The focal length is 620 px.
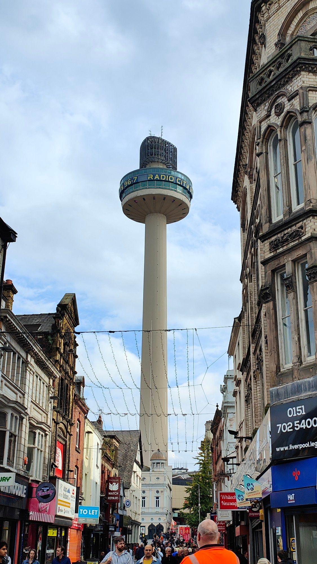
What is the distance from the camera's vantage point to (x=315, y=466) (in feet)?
52.1

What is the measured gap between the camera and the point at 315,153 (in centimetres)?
1858

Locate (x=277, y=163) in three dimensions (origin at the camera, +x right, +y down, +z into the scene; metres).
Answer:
(4.00, -4.00, 20.88)

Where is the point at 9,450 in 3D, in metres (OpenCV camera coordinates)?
(-7.08, 7.98, 29.33)

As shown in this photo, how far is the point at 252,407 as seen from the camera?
2892 centimetres

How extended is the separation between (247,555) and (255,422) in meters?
8.65

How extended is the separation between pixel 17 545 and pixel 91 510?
1190 cm

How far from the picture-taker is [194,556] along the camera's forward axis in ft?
20.6

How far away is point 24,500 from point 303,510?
60.5ft

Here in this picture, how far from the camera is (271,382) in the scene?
19.1m

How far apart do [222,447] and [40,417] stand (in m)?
33.0

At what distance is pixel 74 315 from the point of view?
152 feet

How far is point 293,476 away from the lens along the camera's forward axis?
56.1ft

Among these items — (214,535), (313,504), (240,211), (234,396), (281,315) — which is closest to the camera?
(214,535)

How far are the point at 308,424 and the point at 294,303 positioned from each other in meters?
3.71

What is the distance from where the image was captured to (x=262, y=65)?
23078 mm

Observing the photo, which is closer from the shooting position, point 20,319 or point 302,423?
point 302,423

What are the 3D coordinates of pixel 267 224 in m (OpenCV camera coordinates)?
(3.63, -1.93, 20.61)

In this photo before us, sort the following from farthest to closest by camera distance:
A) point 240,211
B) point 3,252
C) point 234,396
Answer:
point 234,396, point 240,211, point 3,252

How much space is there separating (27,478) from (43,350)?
967cm

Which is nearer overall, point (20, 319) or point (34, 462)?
point (34, 462)

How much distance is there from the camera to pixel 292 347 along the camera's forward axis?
1817 cm
